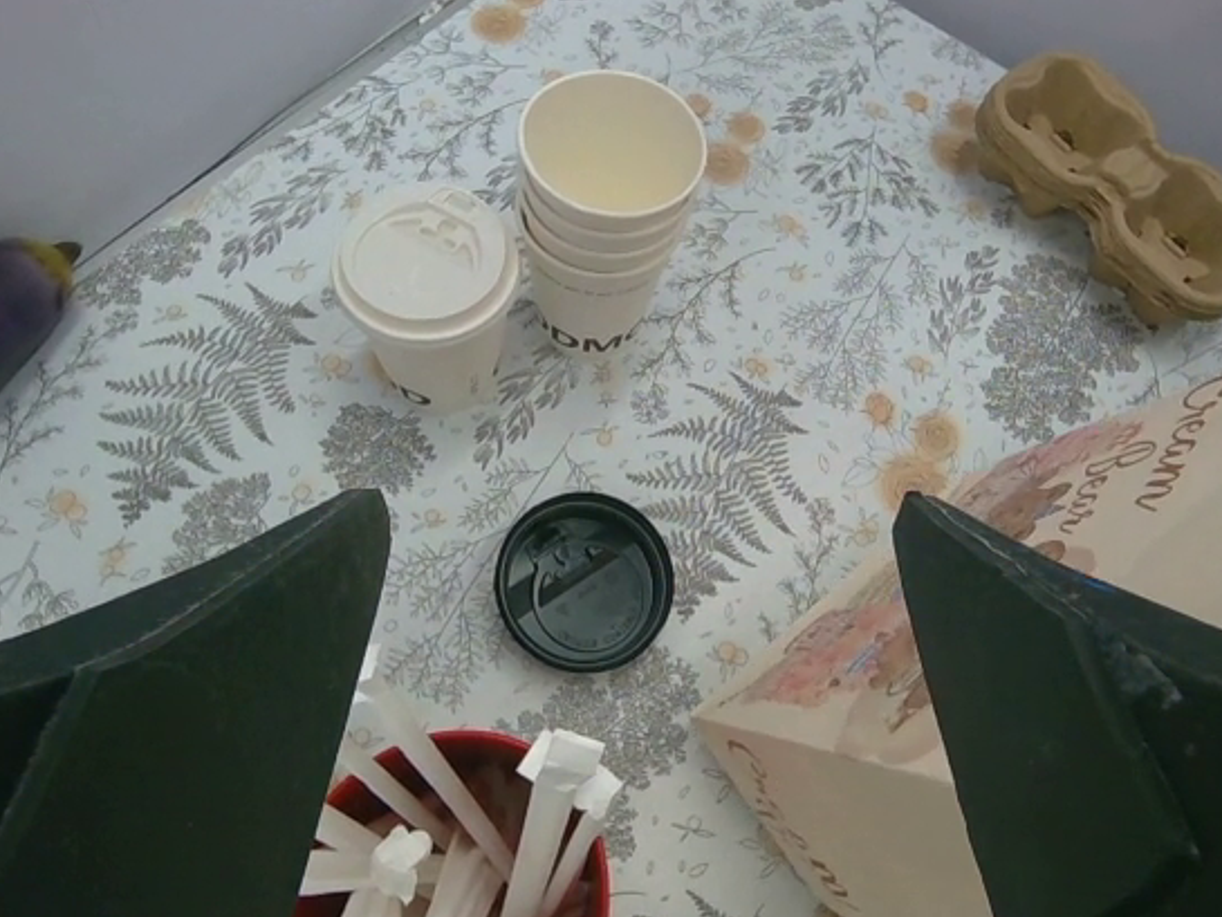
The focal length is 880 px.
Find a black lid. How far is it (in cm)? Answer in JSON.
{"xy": [586, 568], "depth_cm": 46.2}
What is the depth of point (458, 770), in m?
0.337
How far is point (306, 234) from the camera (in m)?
0.554
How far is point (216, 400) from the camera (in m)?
0.498
